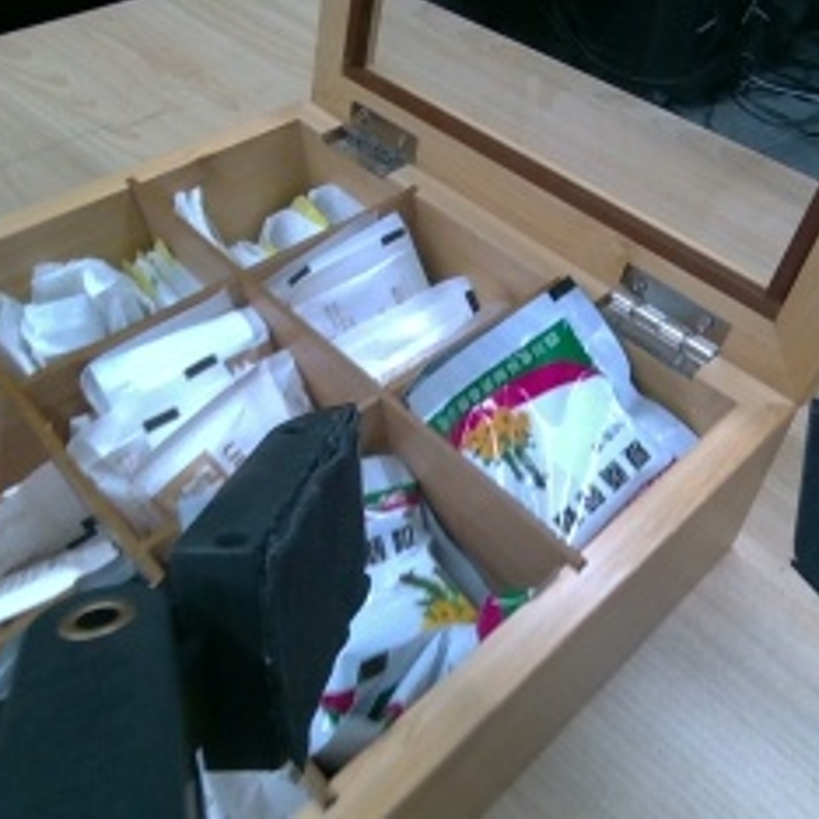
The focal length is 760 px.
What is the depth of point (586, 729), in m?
0.221
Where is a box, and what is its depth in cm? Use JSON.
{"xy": [519, 222], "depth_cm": 25.5}
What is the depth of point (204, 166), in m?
0.279
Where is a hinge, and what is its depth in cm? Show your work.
Pixel: (652, 313)
Opposite edges: (617, 291), (713, 355)
Apparent size = sqrt((713 - 617)^2 + (355 - 291)^2) = 115 px
True size: about 3.6 cm
Distance from the camera = focal length * true size / apparent size = 760 * 3.6 / 115 = 23.8 cm
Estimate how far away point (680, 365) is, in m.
0.219
